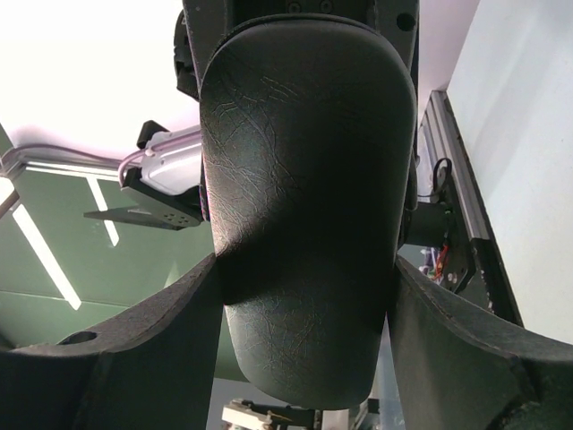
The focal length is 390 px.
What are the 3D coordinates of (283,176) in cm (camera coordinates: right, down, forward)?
(-0.1, -1.1, 11.1)

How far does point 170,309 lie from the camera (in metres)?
0.090

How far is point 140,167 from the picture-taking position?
45.4 cm

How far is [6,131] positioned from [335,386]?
1.085 m

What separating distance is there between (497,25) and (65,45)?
748 mm

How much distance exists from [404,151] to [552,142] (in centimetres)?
30.1

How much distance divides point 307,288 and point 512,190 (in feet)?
1.141

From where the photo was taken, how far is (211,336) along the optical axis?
112 millimetres

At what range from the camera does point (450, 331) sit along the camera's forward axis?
7.3cm

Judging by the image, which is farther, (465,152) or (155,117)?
(155,117)

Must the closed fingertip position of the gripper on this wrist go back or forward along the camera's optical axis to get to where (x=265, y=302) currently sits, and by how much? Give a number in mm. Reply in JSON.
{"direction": "back", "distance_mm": 18}

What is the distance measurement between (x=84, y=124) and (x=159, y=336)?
0.949m

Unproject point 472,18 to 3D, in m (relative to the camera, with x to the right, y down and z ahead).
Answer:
(0.305, -0.323, 0.611)

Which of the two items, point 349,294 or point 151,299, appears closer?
point 151,299

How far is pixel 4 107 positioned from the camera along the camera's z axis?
2.931 ft

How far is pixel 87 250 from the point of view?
1.362 m

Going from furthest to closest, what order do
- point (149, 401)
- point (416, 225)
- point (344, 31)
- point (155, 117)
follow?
1. point (155, 117)
2. point (416, 225)
3. point (344, 31)
4. point (149, 401)

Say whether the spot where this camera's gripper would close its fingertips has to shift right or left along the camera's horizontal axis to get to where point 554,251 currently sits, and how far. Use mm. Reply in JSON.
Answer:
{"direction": "right", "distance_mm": 214}

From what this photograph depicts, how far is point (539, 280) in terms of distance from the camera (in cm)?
32.0

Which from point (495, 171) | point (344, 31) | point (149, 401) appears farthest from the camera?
point (495, 171)

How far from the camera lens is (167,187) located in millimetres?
468

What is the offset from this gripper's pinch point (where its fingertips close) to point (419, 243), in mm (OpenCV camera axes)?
(176, 22, 374)

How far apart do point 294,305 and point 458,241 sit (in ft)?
1.357

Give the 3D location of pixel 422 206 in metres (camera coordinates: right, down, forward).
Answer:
(0.188, -0.012, 0.523)

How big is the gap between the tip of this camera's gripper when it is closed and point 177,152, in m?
0.310

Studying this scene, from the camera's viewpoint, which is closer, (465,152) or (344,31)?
(344,31)

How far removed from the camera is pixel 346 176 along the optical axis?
10.8 centimetres
